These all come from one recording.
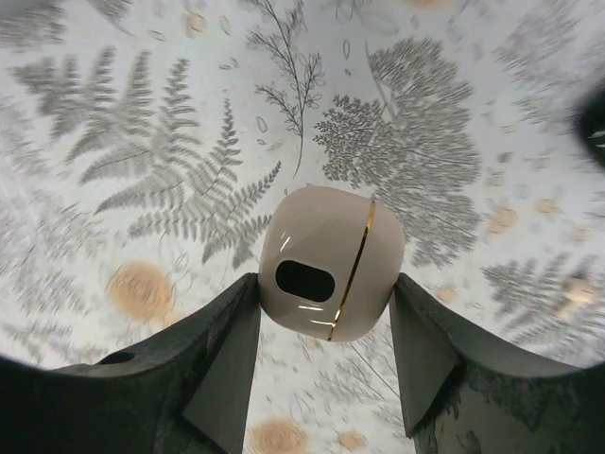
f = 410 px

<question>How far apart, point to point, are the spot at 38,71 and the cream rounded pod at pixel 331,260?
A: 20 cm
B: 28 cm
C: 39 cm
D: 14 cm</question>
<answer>A: 20 cm</answer>
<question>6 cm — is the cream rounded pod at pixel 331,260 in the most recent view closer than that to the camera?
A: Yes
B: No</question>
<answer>B: No</answer>
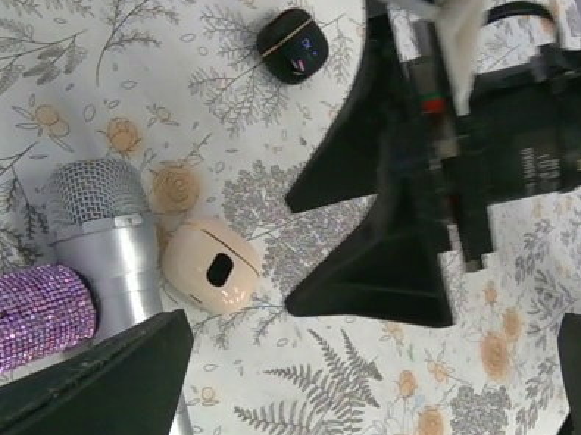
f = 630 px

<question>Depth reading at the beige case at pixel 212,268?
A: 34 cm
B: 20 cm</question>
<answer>A: 34 cm</answer>
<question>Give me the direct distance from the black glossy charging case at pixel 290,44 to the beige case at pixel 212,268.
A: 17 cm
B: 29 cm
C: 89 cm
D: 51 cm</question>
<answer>A: 17 cm</answer>
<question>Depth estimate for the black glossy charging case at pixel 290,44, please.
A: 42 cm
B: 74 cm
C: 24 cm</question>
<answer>A: 42 cm</answer>
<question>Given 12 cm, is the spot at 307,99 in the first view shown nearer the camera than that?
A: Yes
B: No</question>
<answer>B: No</answer>
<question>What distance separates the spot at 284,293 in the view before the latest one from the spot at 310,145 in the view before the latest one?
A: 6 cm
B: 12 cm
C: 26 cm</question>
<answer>B: 12 cm</answer>
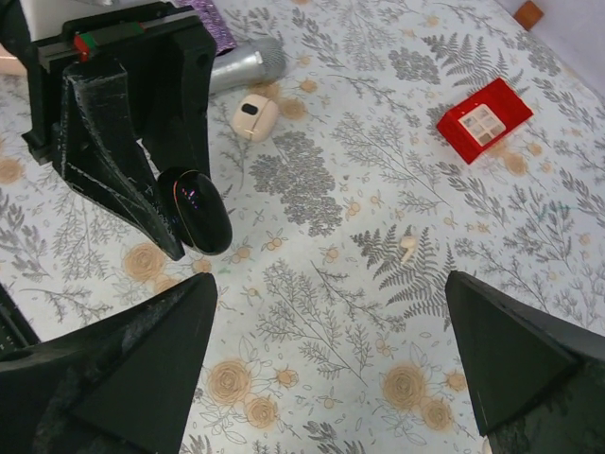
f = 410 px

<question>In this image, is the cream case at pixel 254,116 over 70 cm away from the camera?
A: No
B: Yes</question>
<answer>A: No</answer>
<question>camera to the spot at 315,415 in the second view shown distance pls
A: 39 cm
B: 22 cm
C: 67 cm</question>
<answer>A: 39 cm</answer>
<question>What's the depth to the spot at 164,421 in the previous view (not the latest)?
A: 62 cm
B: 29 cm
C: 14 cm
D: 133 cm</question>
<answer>C: 14 cm</answer>
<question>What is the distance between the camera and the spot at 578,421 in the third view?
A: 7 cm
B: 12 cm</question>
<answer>A: 7 cm</answer>
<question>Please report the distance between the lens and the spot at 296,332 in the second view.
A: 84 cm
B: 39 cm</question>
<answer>B: 39 cm</answer>
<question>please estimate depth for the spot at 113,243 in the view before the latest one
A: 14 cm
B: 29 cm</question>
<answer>B: 29 cm</answer>
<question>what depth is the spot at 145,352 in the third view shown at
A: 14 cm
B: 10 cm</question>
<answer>B: 10 cm</answer>
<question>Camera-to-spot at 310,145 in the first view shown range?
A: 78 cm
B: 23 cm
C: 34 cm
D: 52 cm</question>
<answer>B: 23 cm</answer>
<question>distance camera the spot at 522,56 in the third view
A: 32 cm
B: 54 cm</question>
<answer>B: 54 cm</answer>
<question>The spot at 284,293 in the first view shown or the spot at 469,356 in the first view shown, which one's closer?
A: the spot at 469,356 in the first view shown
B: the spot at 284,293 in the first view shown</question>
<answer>A: the spot at 469,356 in the first view shown</answer>
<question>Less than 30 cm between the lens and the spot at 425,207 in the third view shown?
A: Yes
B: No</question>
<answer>B: No</answer>
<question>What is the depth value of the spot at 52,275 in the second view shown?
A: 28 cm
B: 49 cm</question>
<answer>A: 28 cm</answer>
